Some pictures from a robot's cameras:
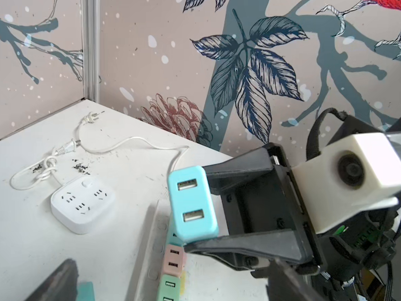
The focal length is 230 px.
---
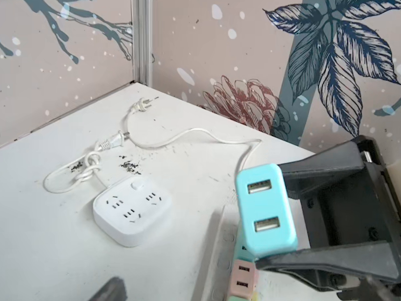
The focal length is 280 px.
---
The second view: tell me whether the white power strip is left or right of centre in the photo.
left

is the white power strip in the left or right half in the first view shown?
left

